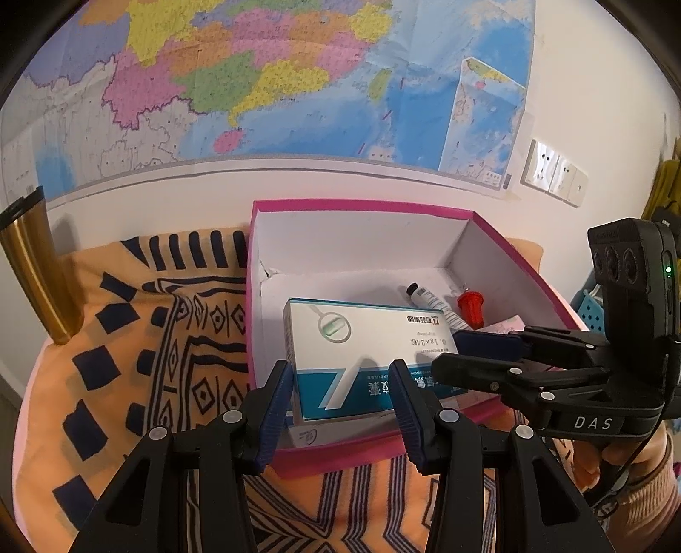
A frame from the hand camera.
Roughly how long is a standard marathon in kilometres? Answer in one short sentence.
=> A standard marathon is about 42 kilometres long.
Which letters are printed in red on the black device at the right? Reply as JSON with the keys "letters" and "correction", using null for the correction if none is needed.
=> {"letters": "DAS", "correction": "The letters are white, not red."}
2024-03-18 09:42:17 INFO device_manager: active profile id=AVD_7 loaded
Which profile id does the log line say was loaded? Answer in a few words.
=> Profile id AVD_7
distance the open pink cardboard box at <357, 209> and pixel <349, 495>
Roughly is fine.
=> 0.28 meters
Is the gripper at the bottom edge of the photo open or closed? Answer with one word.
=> Open
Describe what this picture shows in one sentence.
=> A gripper reaches towards a white and blue carton in an open box on a patterned orange cloth, with a second black gripper at the right and a colourful map on the wall behind.
